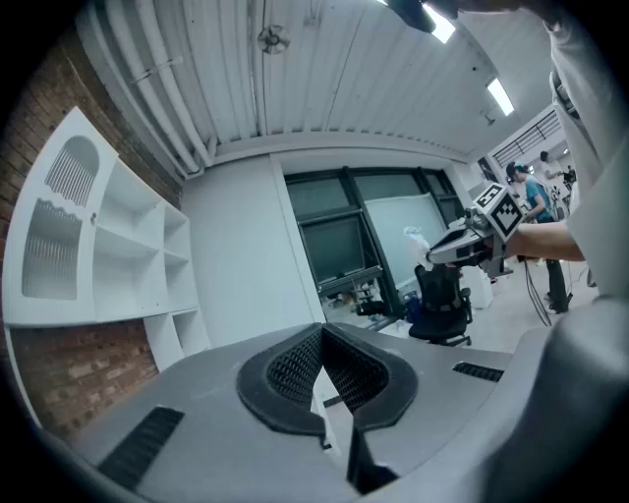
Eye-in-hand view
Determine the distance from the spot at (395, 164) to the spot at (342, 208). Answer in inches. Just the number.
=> 55.5
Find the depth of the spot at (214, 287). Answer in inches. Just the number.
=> 43.3
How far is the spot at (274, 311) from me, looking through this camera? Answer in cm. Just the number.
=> 116.2
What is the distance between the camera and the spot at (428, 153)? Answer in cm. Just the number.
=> 200.4
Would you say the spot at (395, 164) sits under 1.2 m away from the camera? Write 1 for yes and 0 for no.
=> 0
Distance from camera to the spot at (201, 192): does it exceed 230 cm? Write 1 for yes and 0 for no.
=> 0
